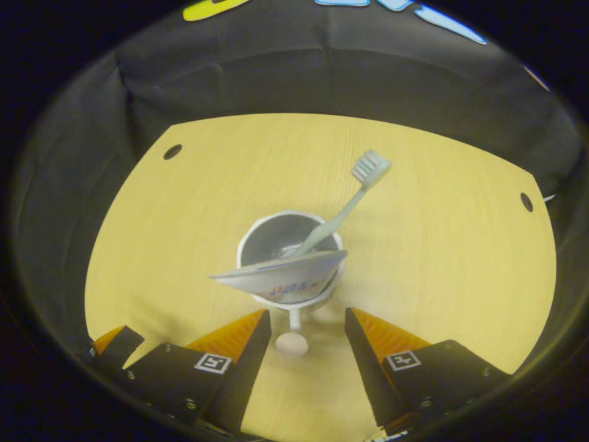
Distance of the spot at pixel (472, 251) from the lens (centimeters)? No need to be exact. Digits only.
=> 21
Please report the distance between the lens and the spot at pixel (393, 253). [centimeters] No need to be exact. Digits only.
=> 24
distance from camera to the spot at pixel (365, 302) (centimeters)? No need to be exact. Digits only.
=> 21
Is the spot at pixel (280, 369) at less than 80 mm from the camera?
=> no
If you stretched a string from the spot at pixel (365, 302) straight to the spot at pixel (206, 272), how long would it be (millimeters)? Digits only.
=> 221
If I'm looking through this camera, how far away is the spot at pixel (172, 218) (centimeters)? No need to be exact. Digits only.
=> 31
